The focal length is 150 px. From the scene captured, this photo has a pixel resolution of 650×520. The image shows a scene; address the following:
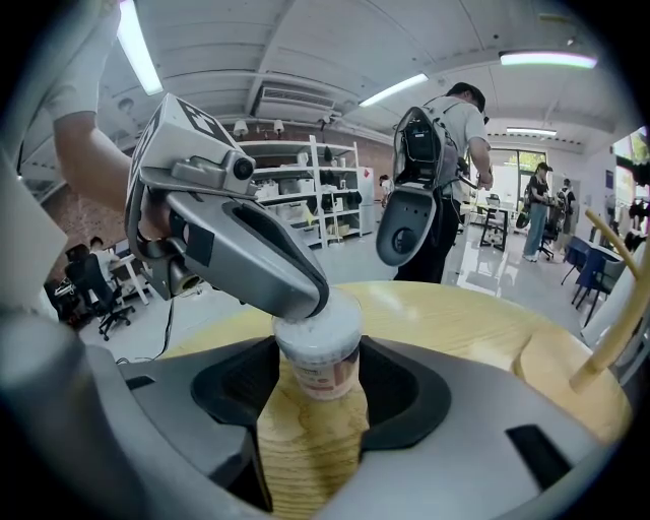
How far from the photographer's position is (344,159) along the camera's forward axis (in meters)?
2.638

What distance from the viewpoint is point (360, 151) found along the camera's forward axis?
3.328 m

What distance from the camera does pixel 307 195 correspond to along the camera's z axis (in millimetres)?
2462

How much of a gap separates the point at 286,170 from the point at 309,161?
51.0 centimetres

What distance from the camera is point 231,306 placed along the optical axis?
1473 millimetres

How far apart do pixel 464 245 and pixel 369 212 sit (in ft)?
7.714

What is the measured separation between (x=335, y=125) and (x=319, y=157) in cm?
104.6

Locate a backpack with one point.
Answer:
(436, 172)

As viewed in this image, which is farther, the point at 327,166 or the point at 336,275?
the point at 327,166

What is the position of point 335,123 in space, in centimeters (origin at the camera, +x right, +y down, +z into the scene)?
(25.5, -286.9, 256.9)

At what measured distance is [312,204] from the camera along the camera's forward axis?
268.0cm

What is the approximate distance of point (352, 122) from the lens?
2.929m

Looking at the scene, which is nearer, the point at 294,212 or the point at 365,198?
the point at 294,212

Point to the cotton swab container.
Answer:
[317,365]

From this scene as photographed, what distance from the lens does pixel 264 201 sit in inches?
86.26

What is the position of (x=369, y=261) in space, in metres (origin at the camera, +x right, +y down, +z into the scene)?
(0.682, 0.009, 2.238)

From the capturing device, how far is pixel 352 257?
2.412m

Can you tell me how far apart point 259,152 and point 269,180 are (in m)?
0.542

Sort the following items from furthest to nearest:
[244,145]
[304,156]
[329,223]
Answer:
[329,223], [304,156], [244,145]
